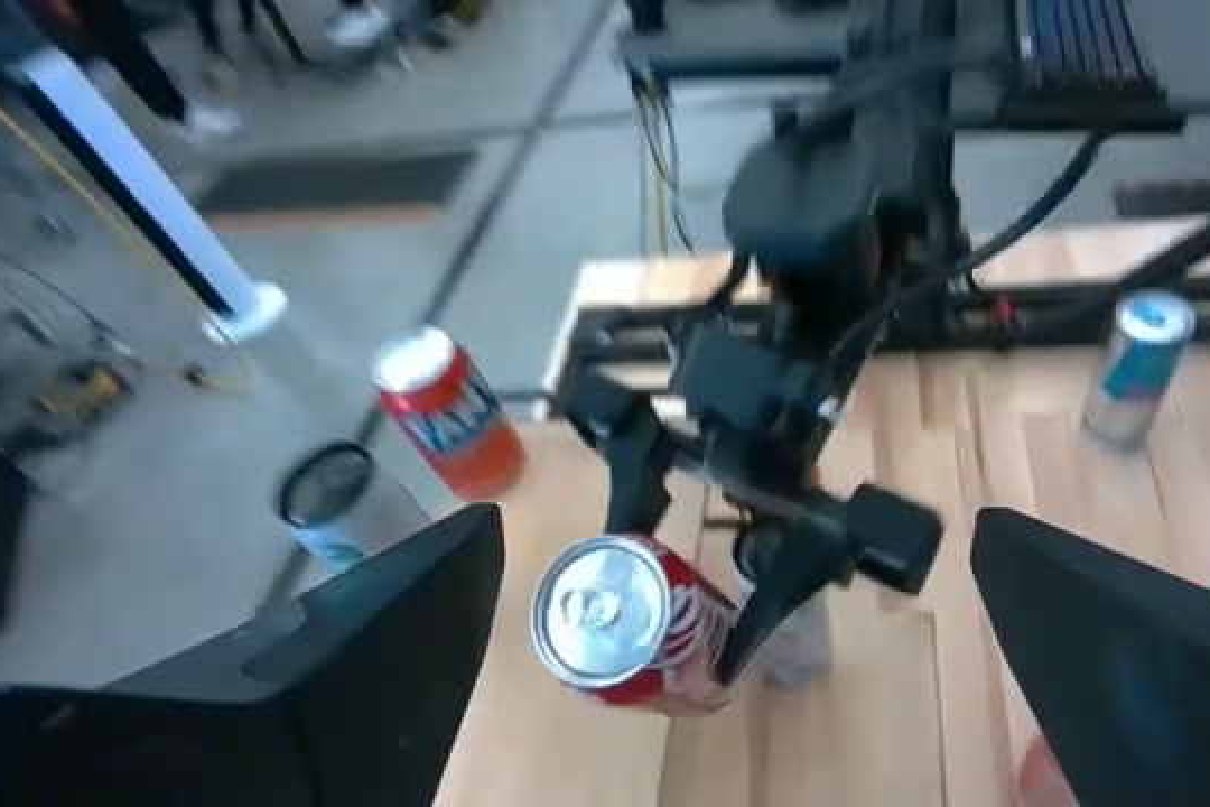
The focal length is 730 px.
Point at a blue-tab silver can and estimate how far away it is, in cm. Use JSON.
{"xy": [1152, 328], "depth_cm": 53.1}
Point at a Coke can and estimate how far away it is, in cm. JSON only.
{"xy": [635, 617], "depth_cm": 25.3}
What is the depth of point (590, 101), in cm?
312.0
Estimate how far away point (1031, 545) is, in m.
0.091
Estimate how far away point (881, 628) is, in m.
0.565
